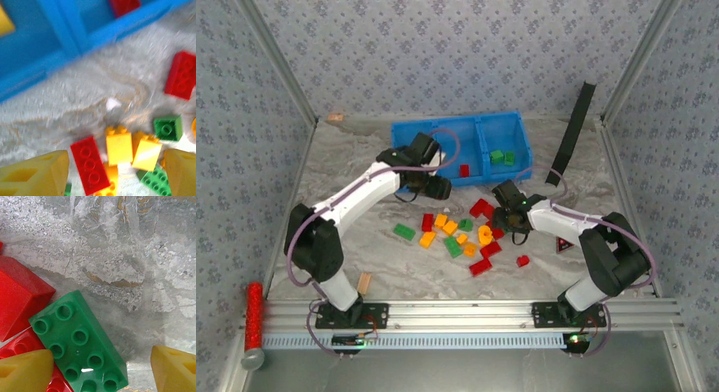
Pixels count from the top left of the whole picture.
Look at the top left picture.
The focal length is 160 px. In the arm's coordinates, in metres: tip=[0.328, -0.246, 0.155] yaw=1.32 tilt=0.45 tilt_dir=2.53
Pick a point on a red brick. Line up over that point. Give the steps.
Red brick: at (88, 164)
Where the gripper would land: (100, 120)
Gap right in the picture: about -0.017 m
Gap up in the picture: about -0.051 m
Picture right, in the arm's axes = (cos(yaw), sin(yaw)) = (cos(1.32), sin(1.32)) = (0.248, 0.969)
Picture up, in the arm's axes = (-sin(yaw), cos(yaw)) = (-0.969, 0.248)
Move = gap right * picture right + gap up * picture up = -0.017 * (0.248, 0.969) + (-0.051) * (-0.969, 0.248) = (0.045, -0.029) m
Target = tip + move = (0.328, -0.246) + (0.045, -0.029) = (0.373, -0.275) m
Length of the move = sqrt(0.045^2 + (-0.029)^2) = 0.054 m
Lined up already (within 0.02 m)? 0.054 >= 0.02, so no
